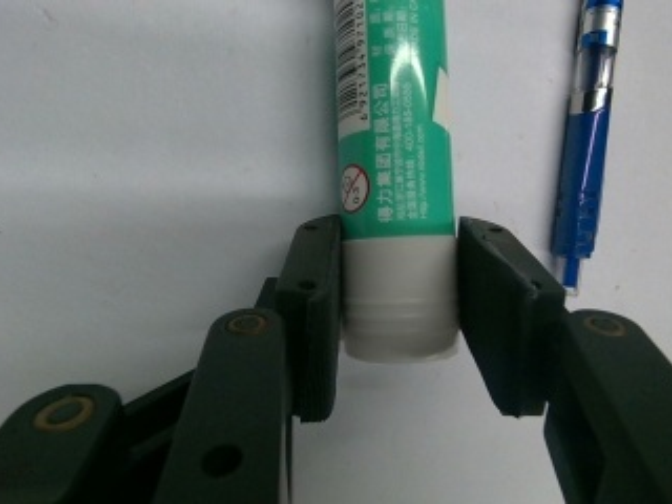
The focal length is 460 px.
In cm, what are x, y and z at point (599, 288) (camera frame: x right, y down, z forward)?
(8.7, 1.2, 14.3)

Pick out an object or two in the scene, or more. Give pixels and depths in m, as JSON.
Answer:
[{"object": "green glue stick", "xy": [397, 158], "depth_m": 0.088}, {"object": "blue pen", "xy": [584, 148], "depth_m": 0.130}]

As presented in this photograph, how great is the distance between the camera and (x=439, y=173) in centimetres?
9.0

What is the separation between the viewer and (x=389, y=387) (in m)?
0.117

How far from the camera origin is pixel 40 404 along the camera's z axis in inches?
2.36

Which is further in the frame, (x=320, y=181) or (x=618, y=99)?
(x=618, y=99)

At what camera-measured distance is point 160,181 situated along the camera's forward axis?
0.099 m

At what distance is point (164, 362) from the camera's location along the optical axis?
9.9 cm

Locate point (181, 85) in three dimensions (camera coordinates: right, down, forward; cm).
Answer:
(-3.3, -3.6, 10.0)

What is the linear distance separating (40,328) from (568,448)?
9.7 centimetres

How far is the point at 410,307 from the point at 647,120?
0.128 meters

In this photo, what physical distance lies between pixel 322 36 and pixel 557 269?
0.311ft

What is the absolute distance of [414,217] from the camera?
0.089m

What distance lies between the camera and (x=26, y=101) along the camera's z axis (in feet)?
0.297

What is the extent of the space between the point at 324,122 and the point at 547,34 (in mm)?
81

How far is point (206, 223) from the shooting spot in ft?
0.334

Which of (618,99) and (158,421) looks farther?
(618,99)

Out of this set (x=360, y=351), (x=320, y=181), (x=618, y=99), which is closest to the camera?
(x=360, y=351)
